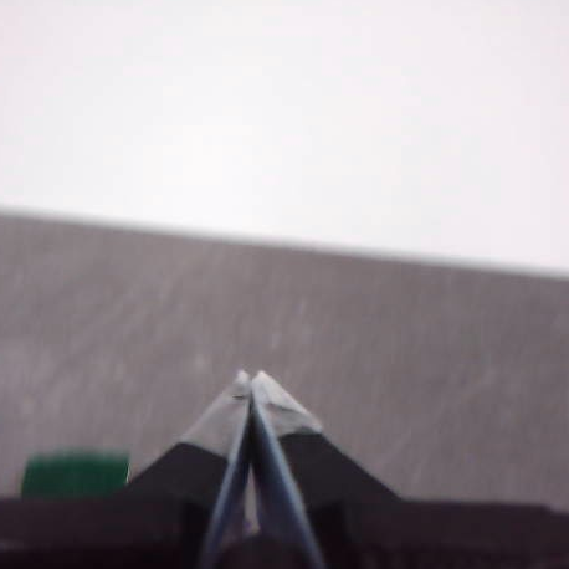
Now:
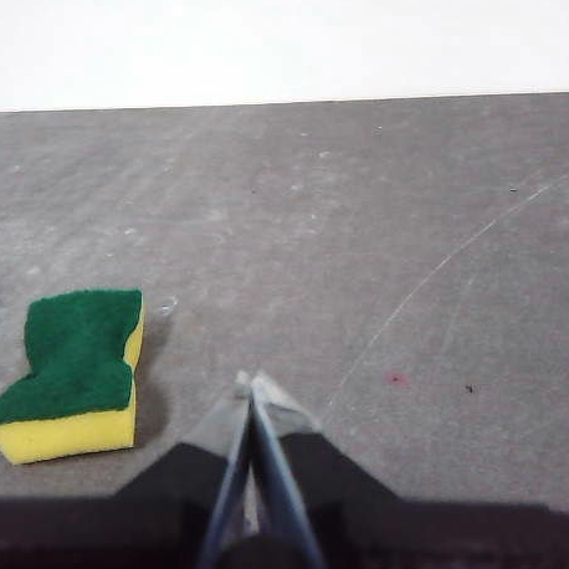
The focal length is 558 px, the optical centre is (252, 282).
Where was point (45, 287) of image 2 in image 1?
[39, 425]
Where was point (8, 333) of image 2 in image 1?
[2, 478]
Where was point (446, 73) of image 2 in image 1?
[418, 235]
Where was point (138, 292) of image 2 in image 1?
[127, 459]
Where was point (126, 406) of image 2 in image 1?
out of view
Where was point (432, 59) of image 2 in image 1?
[407, 221]
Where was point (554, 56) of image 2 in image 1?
[512, 234]
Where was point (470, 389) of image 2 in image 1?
out of view
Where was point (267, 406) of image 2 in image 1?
on the gripper
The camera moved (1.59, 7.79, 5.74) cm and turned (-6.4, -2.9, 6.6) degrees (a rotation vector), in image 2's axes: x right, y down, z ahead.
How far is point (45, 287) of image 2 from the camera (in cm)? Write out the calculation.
Same point in image 1: (39, 425)
Lens distortion: small
Corrected for the turn = (39, 425) rotated by (6.4, 2.9, -6.6) degrees = (89, 379)
Disparity in y = 379 - 287 = 92 px
Pixels from centre = 379 - 282 = 97 px
Depth = (focal length * move down - pixels from centre * move ahead) / disparity = (558 * 7.79 - 97 * 5.74) / 92 = (4346.82 - 556.78) / 92 = 3790.04 / 92 = 41.2 cm
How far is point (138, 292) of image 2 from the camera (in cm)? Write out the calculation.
Same point in image 1: (127, 459)
Lens distortion: small
Corrected for the turn = (127, 459) rotated by (6.4, 2.9, -6.6) degrees = (176, 402)
Disparity in y = 402 - 292 = 110 px
Pixels from centre = 402 - 282 = 120 px
Depth = (focal length * move down - pixels from centre * move ahead) / disparity = (558 * 7.79 - 120 * 5.74) / 110 = (4346.82 - 688.8) / 110 = 3658.02 / 110 = 33.3 cm
